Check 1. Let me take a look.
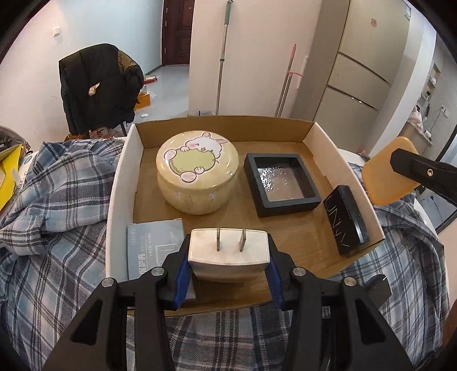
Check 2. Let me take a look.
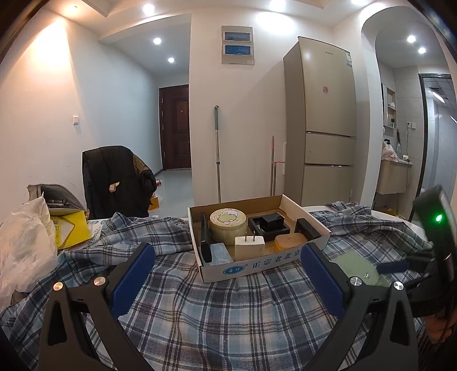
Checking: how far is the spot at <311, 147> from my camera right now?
roughly 119.7cm
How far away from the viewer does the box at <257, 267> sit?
roughly 25.0cm
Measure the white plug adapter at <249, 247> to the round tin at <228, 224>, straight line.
roughly 6.8cm
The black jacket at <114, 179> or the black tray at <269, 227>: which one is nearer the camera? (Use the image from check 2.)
the black tray
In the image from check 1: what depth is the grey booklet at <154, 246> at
roughly 11.8cm
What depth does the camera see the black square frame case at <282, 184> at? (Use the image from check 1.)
roughly 18.8cm
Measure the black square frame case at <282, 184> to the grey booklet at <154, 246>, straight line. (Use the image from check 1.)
roughly 14.2cm
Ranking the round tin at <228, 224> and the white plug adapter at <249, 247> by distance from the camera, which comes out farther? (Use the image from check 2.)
the round tin
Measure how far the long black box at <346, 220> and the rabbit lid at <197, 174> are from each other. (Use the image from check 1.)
roughly 14.9cm
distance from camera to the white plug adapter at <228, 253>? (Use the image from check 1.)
roughly 9.1cm
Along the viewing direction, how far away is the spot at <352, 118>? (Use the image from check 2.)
roughly 109.6cm
